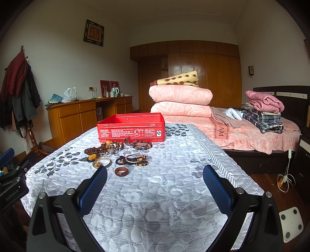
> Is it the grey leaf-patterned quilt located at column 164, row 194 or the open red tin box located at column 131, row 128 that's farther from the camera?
the open red tin box
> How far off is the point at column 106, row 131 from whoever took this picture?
around 39 centimetres
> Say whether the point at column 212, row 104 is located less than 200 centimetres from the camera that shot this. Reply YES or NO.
NO
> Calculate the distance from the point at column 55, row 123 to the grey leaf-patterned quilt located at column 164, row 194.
around 186 centimetres
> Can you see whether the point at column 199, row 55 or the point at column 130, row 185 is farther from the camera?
the point at column 199, row 55
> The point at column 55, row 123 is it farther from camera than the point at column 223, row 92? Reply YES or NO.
NO
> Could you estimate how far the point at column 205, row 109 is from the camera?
around 108 centimetres
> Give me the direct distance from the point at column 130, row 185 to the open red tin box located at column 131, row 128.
around 22 centimetres
